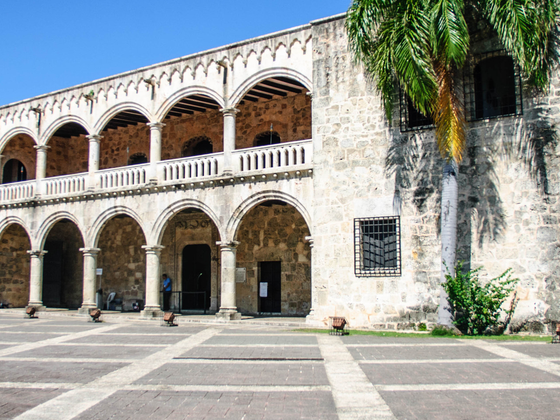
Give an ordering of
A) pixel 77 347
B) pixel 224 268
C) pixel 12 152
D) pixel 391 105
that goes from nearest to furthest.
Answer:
1. pixel 77 347
2. pixel 391 105
3. pixel 224 268
4. pixel 12 152

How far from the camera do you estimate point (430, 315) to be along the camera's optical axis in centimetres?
1330

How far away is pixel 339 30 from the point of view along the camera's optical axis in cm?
1497

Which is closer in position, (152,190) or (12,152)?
(152,190)

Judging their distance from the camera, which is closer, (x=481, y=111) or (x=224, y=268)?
(x=481, y=111)

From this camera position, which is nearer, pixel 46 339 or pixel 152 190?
pixel 46 339

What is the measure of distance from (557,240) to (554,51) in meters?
4.06

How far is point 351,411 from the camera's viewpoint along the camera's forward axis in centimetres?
598

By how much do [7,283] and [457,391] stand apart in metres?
20.6

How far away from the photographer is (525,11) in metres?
11.6

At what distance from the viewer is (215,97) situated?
55.8 ft

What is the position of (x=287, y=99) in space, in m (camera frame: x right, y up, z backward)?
(0.25, 3.64, -18.81)

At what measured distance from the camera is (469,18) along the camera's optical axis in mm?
12975

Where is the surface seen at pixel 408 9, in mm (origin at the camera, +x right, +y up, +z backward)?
(2715, 4237, -12027)

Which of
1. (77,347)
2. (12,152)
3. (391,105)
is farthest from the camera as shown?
(12,152)

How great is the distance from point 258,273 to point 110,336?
6.92 metres

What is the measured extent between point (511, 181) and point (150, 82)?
11.3m

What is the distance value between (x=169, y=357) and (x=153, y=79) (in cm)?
1104

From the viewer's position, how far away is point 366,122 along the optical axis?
14444 millimetres

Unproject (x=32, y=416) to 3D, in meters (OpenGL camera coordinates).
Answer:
(-2.46, -2.04, -5.85)

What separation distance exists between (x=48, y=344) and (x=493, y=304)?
9.15 m

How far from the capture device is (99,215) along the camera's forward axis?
19.2 metres

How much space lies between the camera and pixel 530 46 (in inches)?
459
